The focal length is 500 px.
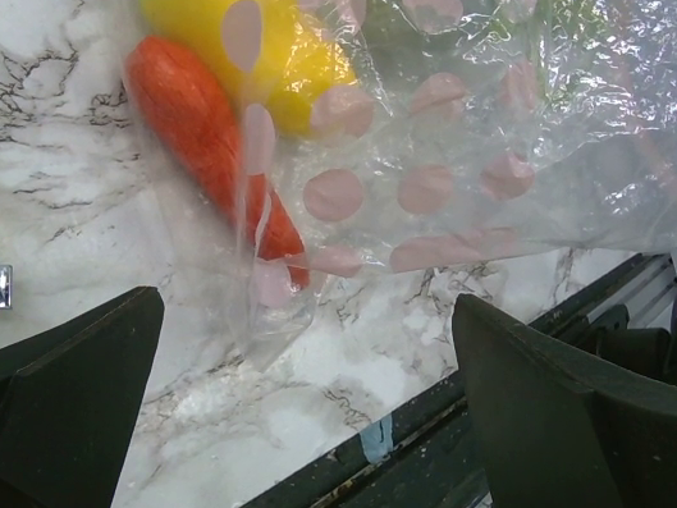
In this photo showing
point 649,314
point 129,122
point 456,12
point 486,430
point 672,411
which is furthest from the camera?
point 649,314

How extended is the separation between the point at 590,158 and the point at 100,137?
0.749 feet

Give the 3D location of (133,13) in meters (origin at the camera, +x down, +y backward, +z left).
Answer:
(-0.116, -0.235, 0.099)

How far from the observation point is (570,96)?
8.72 inches

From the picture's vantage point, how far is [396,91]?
19.0 centimetres

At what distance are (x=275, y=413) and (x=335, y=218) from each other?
112mm

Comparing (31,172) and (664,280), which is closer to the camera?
(31,172)

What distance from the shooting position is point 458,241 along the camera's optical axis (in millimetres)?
244

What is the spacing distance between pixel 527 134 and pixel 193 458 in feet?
0.686

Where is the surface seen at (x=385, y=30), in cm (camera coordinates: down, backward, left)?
(-8.1, -18.0, -1.7)

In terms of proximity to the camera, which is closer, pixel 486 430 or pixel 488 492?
pixel 486 430

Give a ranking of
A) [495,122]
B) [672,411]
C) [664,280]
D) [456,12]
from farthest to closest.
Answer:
[664,280] > [495,122] > [456,12] > [672,411]

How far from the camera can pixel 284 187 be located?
208 millimetres

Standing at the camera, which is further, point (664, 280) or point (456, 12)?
point (664, 280)

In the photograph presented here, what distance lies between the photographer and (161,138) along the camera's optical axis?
0.224 meters

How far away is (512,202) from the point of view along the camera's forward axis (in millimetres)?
237

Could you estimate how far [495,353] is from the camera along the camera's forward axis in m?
0.112

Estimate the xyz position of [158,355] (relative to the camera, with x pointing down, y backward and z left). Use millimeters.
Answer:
(46, -225, 82)

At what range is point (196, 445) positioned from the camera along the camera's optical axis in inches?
9.11

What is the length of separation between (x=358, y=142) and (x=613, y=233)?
165 mm

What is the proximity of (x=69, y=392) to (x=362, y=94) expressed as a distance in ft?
0.455

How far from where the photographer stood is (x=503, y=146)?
218mm

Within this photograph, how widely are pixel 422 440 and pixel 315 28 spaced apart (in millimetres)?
272
